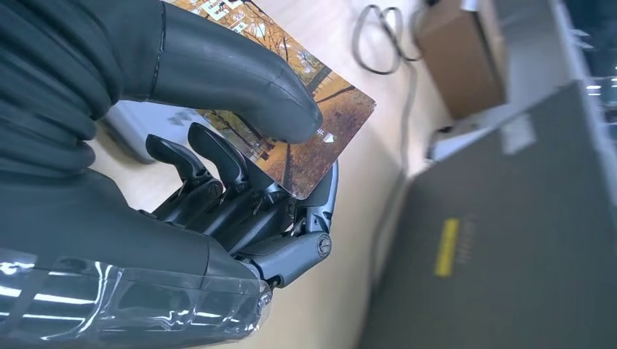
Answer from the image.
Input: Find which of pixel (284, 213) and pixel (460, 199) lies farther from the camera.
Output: Pixel (460, 199)
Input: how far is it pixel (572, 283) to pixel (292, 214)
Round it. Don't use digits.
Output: Twenty centimetres
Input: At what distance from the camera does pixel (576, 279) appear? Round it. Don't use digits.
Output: Twenty-one centimetres
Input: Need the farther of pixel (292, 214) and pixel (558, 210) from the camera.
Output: Pixel (558, 210)
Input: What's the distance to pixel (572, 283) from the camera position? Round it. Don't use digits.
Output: Twenty-one centimetres
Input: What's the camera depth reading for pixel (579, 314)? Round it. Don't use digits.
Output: Nineteen centimetres
